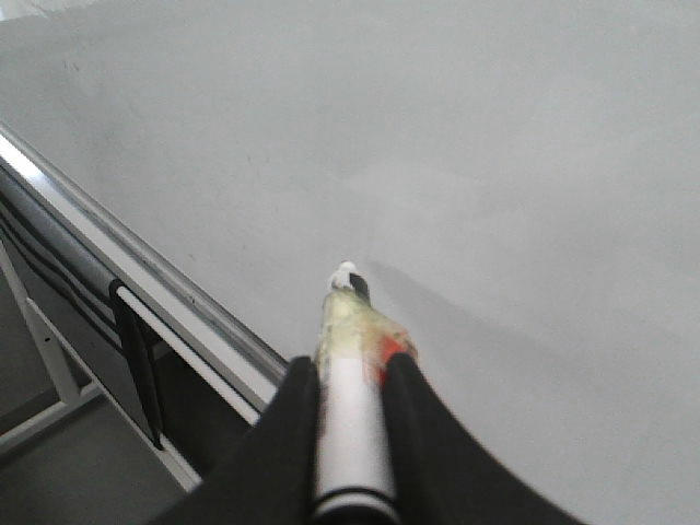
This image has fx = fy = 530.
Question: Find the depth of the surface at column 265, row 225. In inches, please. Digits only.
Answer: 11.0

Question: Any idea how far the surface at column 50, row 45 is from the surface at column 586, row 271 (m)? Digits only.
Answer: 0.398

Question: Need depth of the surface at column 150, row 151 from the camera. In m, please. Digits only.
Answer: 0.335

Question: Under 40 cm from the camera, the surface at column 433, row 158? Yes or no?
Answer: Yes

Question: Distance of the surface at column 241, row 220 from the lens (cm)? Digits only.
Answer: 29.3

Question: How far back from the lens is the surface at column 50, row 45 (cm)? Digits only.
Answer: 38.9

